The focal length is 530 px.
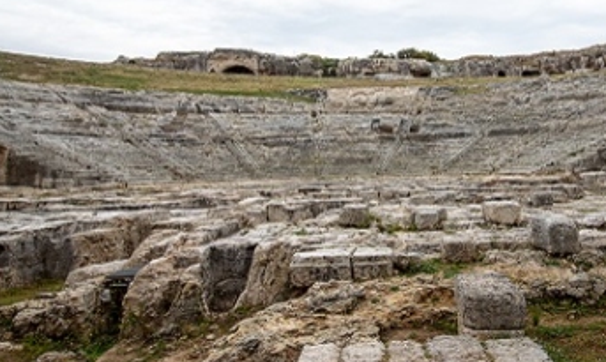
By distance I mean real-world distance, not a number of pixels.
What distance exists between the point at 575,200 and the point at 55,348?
498 inches

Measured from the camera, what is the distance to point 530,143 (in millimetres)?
25324

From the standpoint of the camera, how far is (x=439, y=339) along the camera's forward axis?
412 centimetres

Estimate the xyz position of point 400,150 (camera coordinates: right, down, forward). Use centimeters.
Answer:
(532, -163, 2813)

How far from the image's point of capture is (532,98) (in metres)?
30.3

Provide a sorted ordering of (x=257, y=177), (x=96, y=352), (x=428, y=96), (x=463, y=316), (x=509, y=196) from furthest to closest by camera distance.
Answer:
(x=428, y=96) > (x=257, y=177) > (x=509, y=196) > (x=96, y=352) > (x=463, y=316)

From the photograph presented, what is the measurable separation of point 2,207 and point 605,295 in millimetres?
14824

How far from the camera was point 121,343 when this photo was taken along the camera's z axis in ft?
20.7

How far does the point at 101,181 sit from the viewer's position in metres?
23.9

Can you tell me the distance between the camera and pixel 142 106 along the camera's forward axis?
1272 inches

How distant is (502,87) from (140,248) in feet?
101

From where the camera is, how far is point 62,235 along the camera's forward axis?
32.2ft

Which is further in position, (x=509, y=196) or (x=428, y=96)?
(x=428, y=96)

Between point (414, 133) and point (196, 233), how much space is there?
23.0 meters

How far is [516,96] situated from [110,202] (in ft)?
83.2

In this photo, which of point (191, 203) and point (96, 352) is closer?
point (96, 352)

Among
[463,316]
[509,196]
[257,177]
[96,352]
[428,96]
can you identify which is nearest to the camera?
[463,316]

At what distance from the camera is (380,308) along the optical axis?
5036 mm

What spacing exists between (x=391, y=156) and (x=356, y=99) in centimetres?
969

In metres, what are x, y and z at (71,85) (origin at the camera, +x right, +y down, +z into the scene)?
(-13.08, -5.67, 33.66)

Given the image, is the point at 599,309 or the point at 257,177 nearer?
the point at 599,309

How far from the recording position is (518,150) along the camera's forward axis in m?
25.0

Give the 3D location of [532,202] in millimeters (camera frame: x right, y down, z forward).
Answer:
(5882, 567, 12770)
